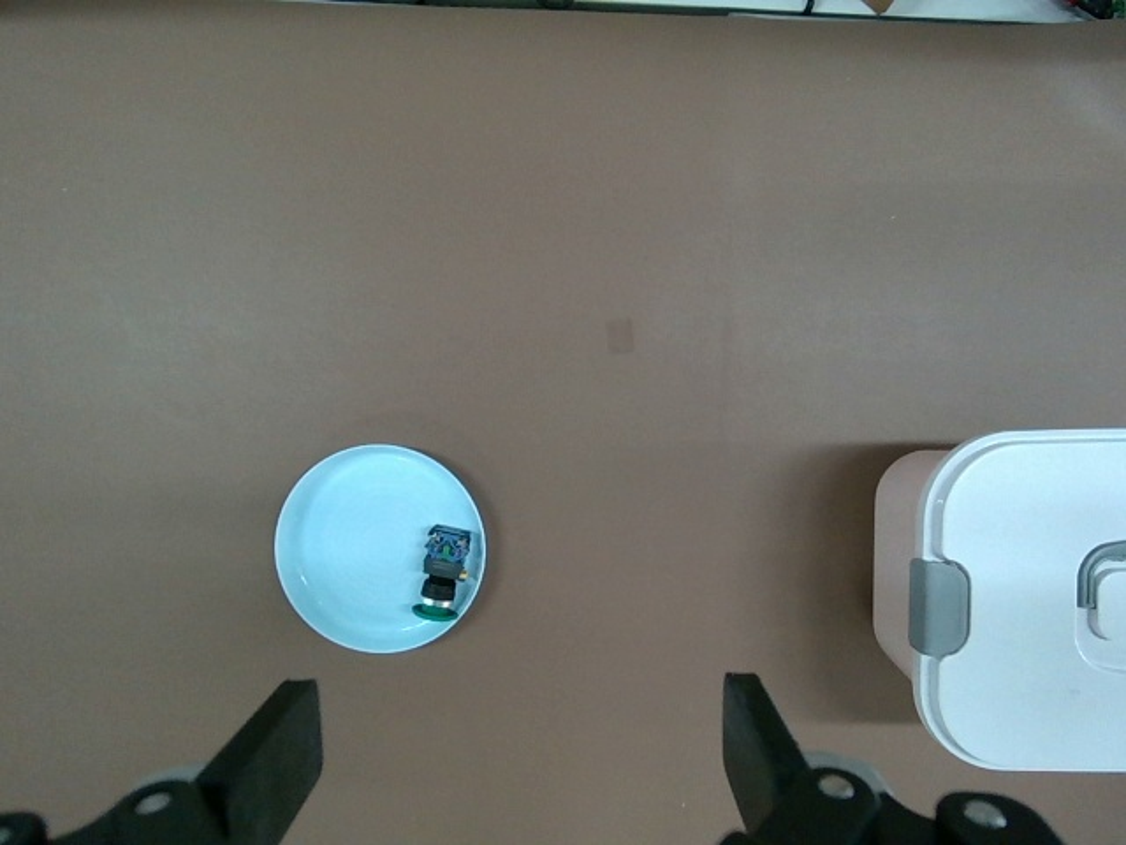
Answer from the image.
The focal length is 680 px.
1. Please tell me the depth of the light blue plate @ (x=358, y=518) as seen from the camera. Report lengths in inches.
Somewhere near 23.9 in.
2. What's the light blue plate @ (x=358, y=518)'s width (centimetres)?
18.3 cm wide.
